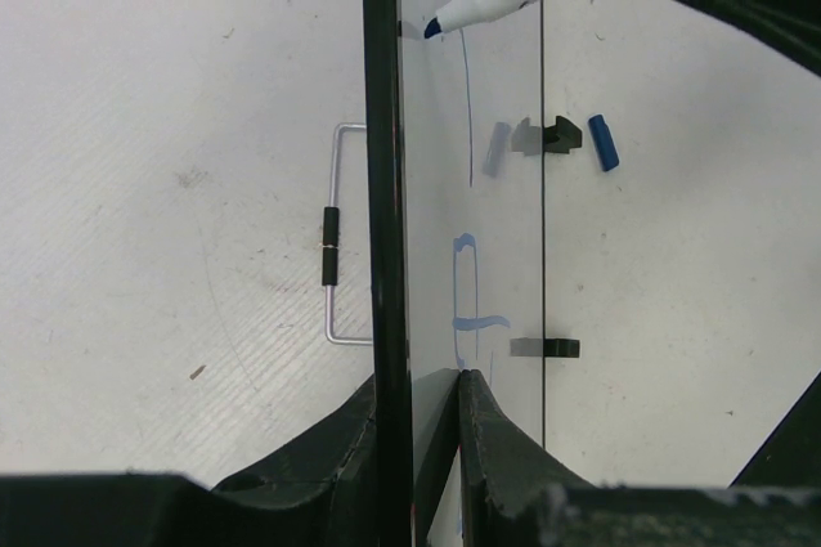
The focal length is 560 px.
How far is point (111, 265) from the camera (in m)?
0.361
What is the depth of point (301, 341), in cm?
37.9
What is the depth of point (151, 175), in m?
0.366
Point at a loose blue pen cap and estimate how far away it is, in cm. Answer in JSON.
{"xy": [602, 142], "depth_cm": 41.0}
